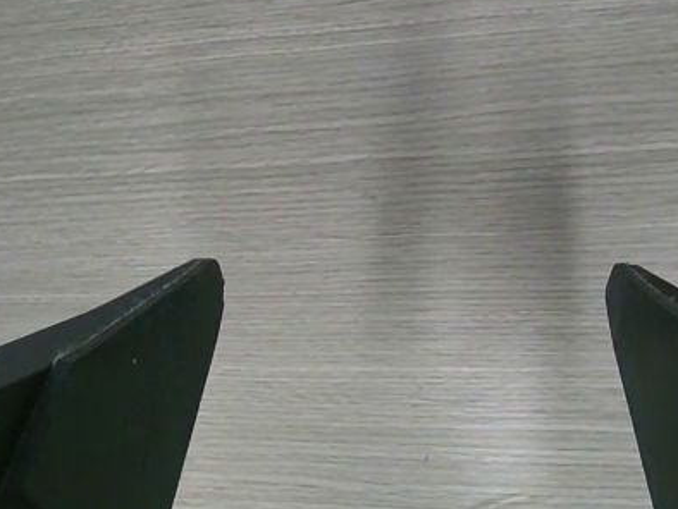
> depth of the spot at (x=487, y=365)
25.8 cm
> Tell me which of the spot at (x=171, y=308) and the spot at (x=276, y=384) is more distant from the lens.
The spot at (x=276, y=384)
> How long would a straight line from the spot at (x=4, y=184) to the spot at (x=276, y=384) be?
15.3 cm
> What is the distance between the camera and the spot at (x=148, y=143)?
29.3 cm
> How far do you reckon the spot at (x=606, y=217) is from the spot at (x=148, y=143)?
18.9 cm
> Give an estimate of the distance between the spot at (x=487, y=365) and the spot at (x=379, y=487).
6.7 cm
> Estimate how far from the lens the spot at (x=379, y=487) is.
27.6 cm
